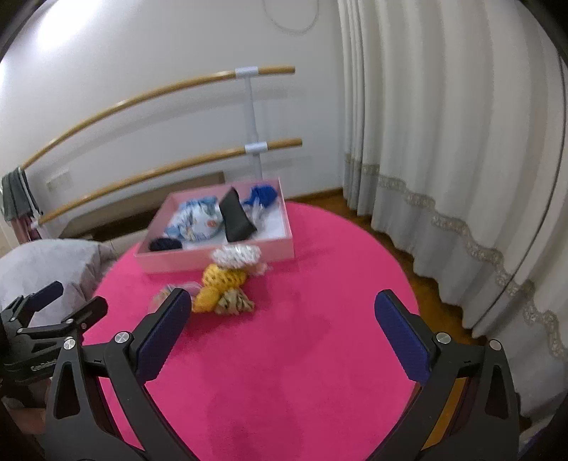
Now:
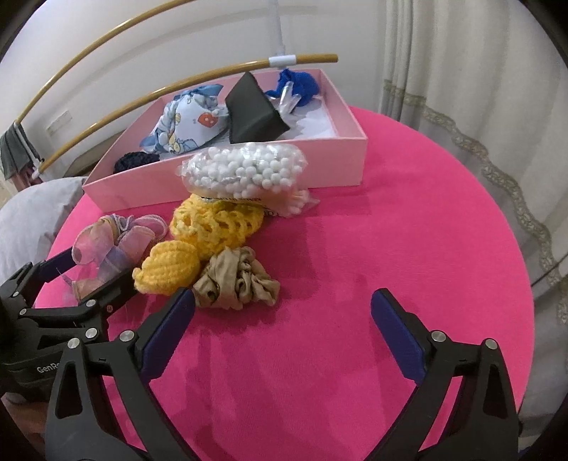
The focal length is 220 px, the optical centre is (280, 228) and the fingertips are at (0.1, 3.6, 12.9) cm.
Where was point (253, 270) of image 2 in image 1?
[243, 297]
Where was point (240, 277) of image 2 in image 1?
[238, 299]
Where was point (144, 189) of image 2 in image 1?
[179, 262]
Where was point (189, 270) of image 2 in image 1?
[216, 298]
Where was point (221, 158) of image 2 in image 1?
[228, 251]
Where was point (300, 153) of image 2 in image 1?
[259, 249]
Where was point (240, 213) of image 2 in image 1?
[236, 274]
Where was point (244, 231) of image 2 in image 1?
[238, 282]
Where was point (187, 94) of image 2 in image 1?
[197, 203]
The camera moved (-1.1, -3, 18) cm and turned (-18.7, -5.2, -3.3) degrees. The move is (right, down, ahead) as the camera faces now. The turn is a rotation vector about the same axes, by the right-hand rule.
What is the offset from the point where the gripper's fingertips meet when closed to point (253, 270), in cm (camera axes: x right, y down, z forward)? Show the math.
In image 1: (243, 297)
Lens distortion: too large to triangulate
Estimated depth ≈ 12.6 cm
Right of the camera = (x − centre x) × depth ÷ focal length = (253 − 280) × 12.6 ÷ 220 = -1.5 cm
Down from the camera = (y − centre y) × depth ÷ focal length = (270 − 228) × 12.6 ÷ 220 = 2.4 cm
From the fingertips = (right, down, depth) − fingertips = (-1.5, 2.4, 12.6) − (0.1, 3.6, 12.9) = (-1.6, -1.2, -0.3) cm
Between the fingers? maybe
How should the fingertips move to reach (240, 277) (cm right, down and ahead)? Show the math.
In image 1: (238, 299)
Lens distortion: too large to triangulate
Estimated depth ≈ 12.0 cm
Right of the camera = (x − centre x) × depth ÷ focal length = (240 − 280) × 12.0 ÷ 220 = -2.2 cm
Down from the camera = (y − centre y) × depth ÷ focal length = (277 − 228) × 12.0 ÷ 220 = 2.7 cm
From the fingertips = (right, down, depth) − fingertips = (-2.2, 2.7, 12.0) − (0.1, 3.6, 12.9) = (-2.3, -0.9, -0.9) cm
Between the fingers? maybe
